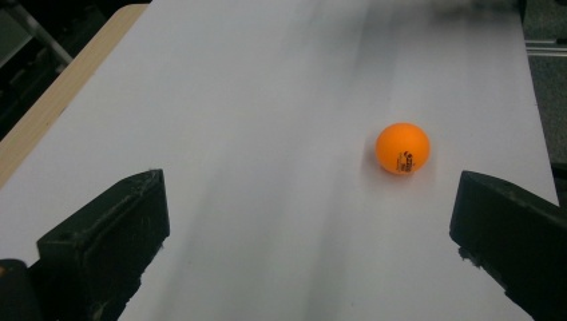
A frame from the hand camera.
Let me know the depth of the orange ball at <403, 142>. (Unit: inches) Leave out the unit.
8.3

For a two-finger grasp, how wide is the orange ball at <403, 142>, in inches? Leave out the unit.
1.4

